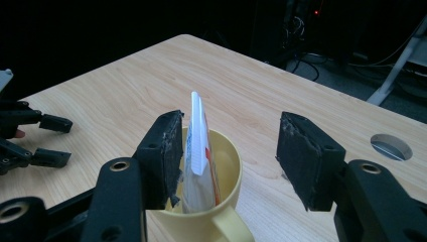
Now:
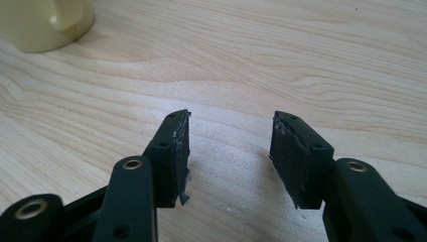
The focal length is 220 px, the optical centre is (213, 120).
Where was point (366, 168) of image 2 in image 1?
on the gripper
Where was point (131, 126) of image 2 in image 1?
out of view
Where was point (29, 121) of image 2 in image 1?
out of view
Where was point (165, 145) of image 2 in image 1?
on the gripper
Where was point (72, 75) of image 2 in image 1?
out of view
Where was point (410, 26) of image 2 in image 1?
out of view
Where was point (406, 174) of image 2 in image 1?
out of view
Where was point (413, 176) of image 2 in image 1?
out of view
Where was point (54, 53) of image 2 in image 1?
out of view
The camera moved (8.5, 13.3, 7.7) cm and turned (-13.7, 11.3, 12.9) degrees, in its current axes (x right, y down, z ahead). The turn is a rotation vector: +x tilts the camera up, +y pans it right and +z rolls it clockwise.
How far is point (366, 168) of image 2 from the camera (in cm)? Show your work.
In image 1: it moves with the camera, so can't triangulate
Depth by eye ≈ 6.6 cm
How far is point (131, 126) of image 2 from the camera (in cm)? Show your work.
In image 1: out of view, so can't triangulate
Depth by eye ≈ 12.7 cm
